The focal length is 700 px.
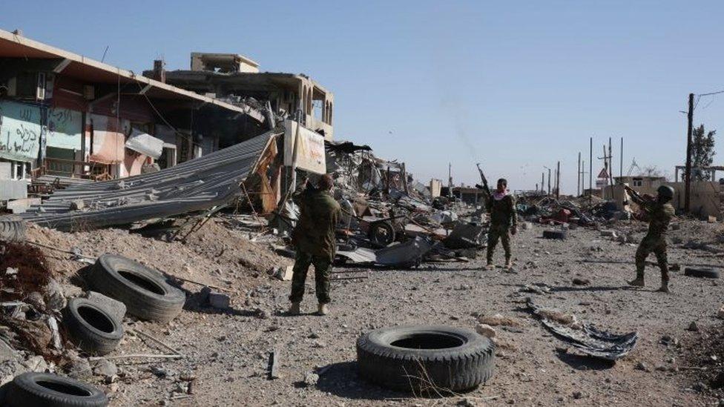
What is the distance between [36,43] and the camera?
14.1 meters

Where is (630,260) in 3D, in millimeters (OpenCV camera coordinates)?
(6388, 1357, 16734)

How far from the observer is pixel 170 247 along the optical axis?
10.6m

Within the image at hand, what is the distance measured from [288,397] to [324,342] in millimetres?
1711

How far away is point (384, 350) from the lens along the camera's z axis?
565cm

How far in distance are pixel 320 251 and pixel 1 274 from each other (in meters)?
3.40

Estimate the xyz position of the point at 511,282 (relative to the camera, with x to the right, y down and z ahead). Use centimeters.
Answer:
(248, 130, 1169)

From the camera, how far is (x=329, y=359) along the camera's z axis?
21.0 feet

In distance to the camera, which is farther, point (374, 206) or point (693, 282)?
point (374, 206)

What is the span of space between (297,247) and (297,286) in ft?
1.58

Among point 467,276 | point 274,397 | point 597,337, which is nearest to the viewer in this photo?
point 274,397

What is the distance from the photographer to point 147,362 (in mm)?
6227

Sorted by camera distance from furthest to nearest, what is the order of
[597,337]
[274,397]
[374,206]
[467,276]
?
[374,206] > [467,276] > [597,337] > [274,397]

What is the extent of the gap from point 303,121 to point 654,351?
2220 cm

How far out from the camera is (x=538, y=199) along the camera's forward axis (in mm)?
50781

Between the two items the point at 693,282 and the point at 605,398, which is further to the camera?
the point at 693,282

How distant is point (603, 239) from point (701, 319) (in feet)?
50.1

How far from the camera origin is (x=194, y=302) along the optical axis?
8.80 m

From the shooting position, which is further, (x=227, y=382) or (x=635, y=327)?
(x=635, y=327)

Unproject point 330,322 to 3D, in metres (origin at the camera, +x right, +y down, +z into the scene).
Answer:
(-0.36, 1.35, 7.98)

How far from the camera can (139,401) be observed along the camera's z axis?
5195 millimetres

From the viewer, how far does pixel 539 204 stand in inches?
1724

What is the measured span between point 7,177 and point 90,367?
9.56 metres
